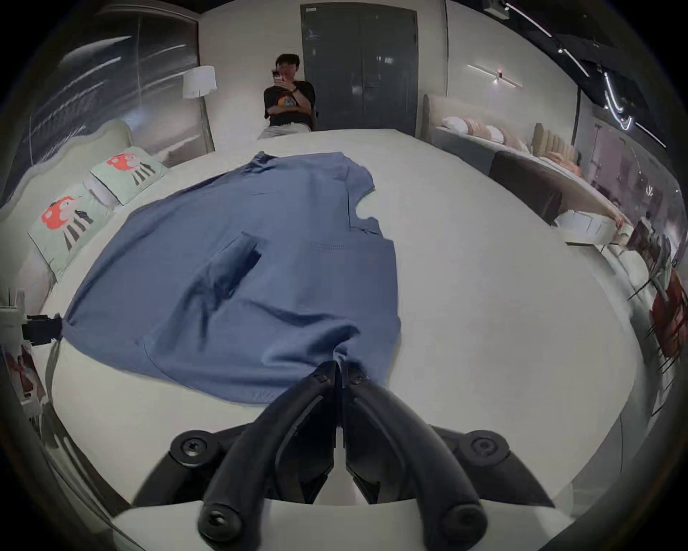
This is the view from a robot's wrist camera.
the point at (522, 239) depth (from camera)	21.9 cm
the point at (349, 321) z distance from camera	13.4 cm
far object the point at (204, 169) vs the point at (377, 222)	the point at (204, 169)
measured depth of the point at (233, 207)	28.0 cm
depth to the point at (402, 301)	15.6 cm
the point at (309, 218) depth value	23.9 cm
